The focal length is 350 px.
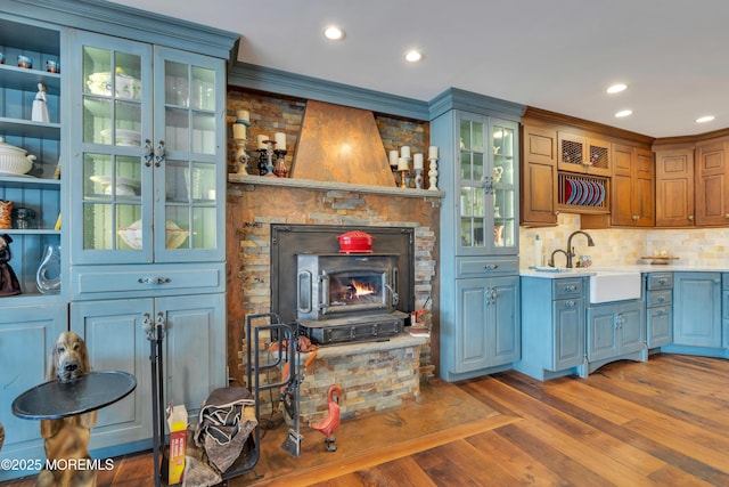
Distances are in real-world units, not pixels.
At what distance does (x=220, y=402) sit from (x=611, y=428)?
8.21ft

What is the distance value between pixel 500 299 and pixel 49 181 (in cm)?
342

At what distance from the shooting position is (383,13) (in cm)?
200

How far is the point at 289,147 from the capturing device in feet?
9.47

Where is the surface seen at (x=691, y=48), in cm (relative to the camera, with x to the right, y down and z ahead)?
(218, -130, 234)

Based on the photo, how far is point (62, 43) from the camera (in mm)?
1933

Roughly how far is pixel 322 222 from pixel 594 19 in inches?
85.4

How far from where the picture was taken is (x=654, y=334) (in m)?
3.74

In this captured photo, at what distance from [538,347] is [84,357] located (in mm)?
3358

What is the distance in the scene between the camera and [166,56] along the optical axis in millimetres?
2137

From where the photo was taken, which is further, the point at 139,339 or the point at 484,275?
the point at 484,275

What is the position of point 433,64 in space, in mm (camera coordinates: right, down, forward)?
(504, -1309, 2576)

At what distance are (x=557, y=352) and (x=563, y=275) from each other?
0.69 metres

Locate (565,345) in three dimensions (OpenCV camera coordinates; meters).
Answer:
(1.80, 0.91, 3.15)

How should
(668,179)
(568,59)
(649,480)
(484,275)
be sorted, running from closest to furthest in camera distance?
(649,480)
(568,59)
(484,275)
(668,179)

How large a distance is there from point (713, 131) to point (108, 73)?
5.87m

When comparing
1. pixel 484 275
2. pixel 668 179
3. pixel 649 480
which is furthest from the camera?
pixel 668 179

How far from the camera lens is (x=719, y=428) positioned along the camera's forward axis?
2.34 meters

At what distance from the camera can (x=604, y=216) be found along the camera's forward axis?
406cm

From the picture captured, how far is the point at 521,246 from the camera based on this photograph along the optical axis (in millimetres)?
3789

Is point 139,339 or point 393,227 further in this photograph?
point 393,227

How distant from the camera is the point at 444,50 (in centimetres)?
239

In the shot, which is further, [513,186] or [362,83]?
[513,186]
